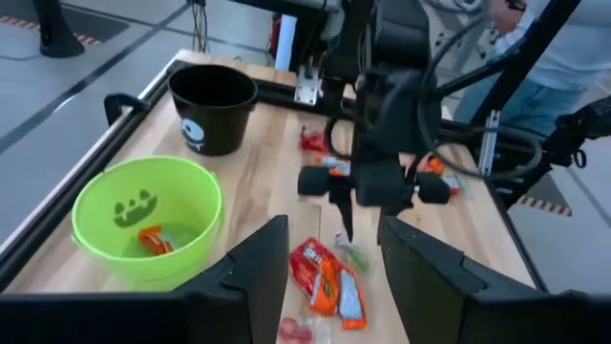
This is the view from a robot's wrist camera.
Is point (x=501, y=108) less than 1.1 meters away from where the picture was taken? yep
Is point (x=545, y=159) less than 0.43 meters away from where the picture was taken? nope
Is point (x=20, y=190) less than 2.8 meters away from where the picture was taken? yep
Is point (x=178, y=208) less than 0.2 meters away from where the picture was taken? nope
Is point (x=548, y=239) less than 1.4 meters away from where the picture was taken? nope
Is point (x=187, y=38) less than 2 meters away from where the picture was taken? nope
